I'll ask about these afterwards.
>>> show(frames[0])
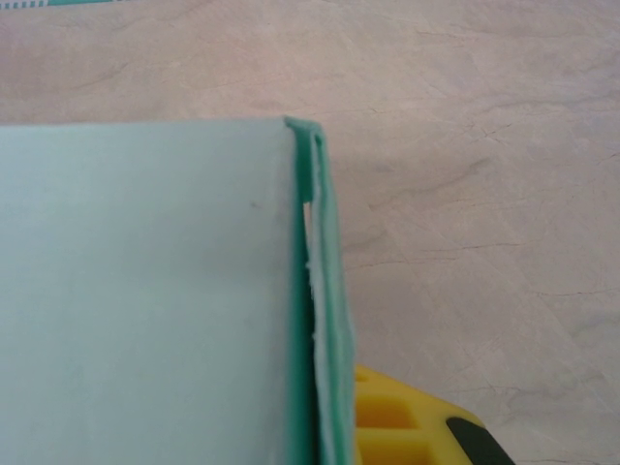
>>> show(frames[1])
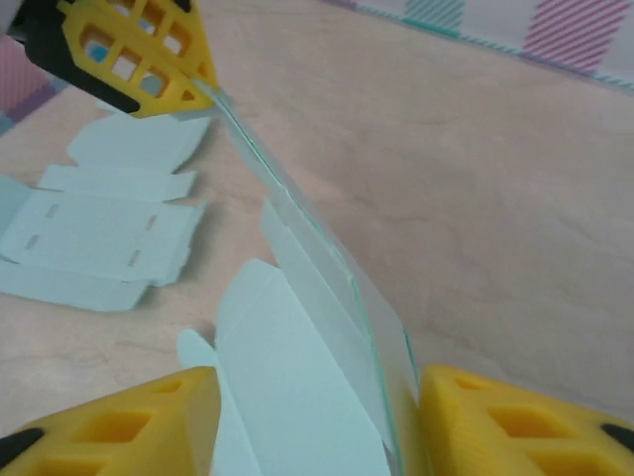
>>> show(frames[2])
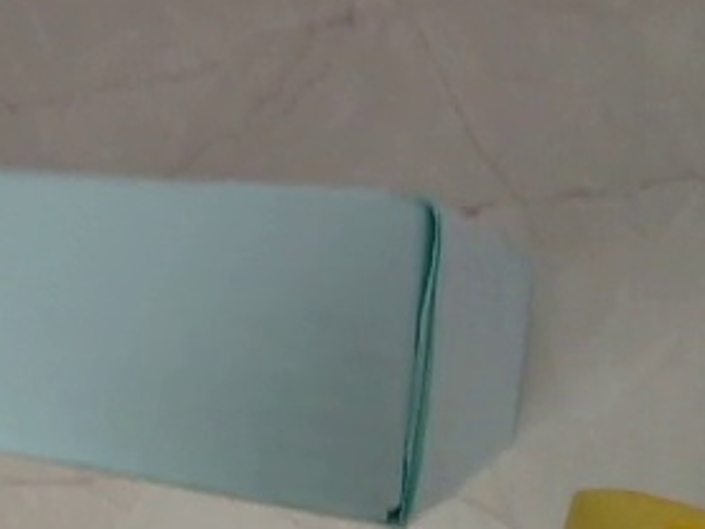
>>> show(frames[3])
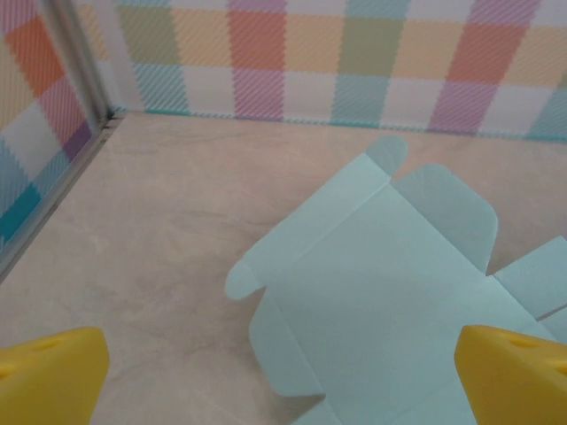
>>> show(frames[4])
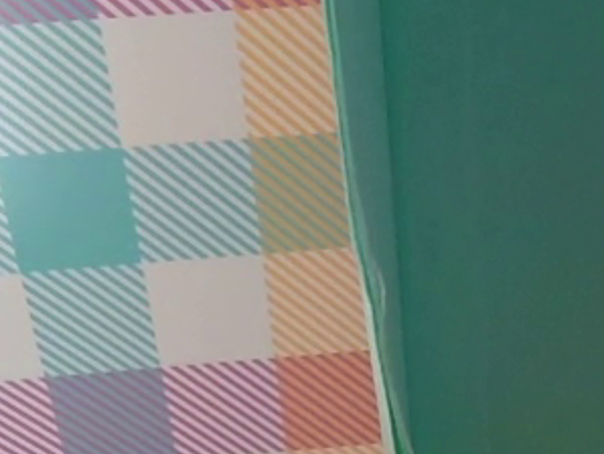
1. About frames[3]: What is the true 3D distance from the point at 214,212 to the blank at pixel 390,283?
The real-world distance between the point at 214,212 and the blank at pixel 390,283 is approximately 27.2 centimetres.
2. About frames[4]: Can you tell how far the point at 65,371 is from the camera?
Measured from the camera, the point at 65,371 is 63.6 centimetres away.
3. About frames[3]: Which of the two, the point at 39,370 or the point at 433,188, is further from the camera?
Depth comparison of the point at 39,370 and the point at 433,188: the farther is the point at 433,188.
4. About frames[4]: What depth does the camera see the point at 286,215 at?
The image puts the point at 286,215 at a depth of 58.3 centimetres.
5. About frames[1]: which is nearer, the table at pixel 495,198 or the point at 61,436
Between the point at 61,436 and the table at pixel 495,198, the nearer to the camera turns out to be the point at 61,436.
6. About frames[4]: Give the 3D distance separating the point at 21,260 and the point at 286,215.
Taking depth into account, the point at 21,260 and the point at 286,215 are 19.5 centimetres apart.
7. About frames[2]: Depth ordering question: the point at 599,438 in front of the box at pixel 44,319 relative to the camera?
no
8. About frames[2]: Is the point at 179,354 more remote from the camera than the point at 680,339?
no
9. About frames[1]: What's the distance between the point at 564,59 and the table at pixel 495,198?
The estimated distance from the table at pixel 495,198 to the point at 564,59 is 22.9 centimetres.
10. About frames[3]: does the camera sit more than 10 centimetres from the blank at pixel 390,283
yes
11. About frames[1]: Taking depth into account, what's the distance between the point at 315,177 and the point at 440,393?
The vector from the point at 315,177 to the point at 440,393 has a length of 37.1 centimetres.
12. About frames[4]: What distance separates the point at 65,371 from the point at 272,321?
In the real scene, the point at 65,371 and the point at 272,321 are separated by 16.4 centimetres, point to point.
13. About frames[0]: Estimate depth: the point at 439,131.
Seen from the camera, the point at 439,131 lies at a depth of 29.0 centimetres.
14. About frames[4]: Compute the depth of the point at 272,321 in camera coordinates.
In camera coordinates, the point at 272,321 has a depth of 61.4 centimetres.
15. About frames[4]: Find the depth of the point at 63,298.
The camera sees the point at 63,298 at a depth of 61.4 centimetres.
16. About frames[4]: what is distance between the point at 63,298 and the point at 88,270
The real-world distance between the point at 63,298 and the point at 88,270 is approximately 3.0 centimetres.
